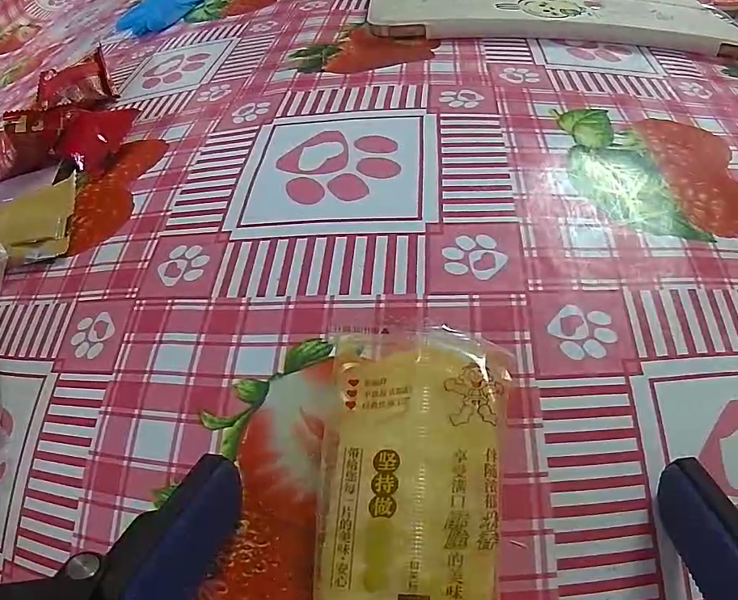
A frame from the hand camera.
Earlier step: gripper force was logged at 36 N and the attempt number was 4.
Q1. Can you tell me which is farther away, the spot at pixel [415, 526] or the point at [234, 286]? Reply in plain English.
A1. My answer is the point at [234, 286].

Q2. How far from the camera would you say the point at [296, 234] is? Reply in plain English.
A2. That's 0.162 m.

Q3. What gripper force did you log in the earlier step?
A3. The gripper force I logged was 36 N.

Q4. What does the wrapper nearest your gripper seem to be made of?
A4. Clear plastic film

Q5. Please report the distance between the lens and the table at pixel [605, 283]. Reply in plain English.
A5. The camera is 0.135 m from the table at pixel [605, 283].

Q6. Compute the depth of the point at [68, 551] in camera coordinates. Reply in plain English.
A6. I'd estimate 0.106 m.

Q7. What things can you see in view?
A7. I can see a yellowish wrapped snack, some red packets, a tan packet, a blue item, a pale flat object with a cartoon drawing, a patterned cloth and my gripper fingers.

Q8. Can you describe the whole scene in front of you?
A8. I'm looking down at a surface covered with a pink and white cloth printed with paw prints, strawberries and checks. A yellowish snack in a clear wrapper with Chinese writing lies between my two dark gripper fingers. Some red and tan packets are off to the left, and a blue item and a pale flat object with a cartoon drawing are at the far side.

